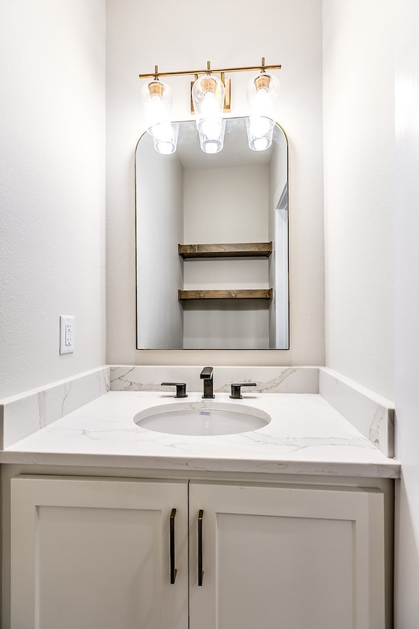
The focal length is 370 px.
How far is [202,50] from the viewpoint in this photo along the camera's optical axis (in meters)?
1.44

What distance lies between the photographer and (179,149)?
4.78 feet

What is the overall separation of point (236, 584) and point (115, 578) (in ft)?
0.86

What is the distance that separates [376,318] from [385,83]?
1.72 feet

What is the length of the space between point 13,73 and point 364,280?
3.30 feet

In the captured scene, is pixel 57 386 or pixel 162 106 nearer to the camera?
pixel 57 386

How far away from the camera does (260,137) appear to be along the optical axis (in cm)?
140

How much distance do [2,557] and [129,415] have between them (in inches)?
17.0

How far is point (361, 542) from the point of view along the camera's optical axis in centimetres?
75

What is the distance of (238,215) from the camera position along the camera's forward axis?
1426mm

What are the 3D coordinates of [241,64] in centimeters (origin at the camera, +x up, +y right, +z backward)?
(97, 13, -143)

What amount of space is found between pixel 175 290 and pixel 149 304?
12cm

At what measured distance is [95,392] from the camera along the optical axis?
1.31 m

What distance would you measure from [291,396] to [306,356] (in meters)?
0.17

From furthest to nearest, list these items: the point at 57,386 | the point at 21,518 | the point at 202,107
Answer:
the point at 202,107, the point at 57,386, the point at 21,518

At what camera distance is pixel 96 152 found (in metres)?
1.40

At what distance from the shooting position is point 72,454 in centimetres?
81

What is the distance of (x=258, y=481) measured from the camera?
0.79 metres

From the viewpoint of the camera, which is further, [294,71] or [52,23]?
[294,71]

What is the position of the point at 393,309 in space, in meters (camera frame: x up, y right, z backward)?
(0.01, 0.39, -0.77)

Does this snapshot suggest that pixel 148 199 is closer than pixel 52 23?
No

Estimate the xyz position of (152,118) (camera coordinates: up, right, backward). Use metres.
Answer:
(0.74, -0.21, -1.38)

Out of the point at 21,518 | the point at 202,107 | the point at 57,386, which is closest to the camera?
the point at 21,518
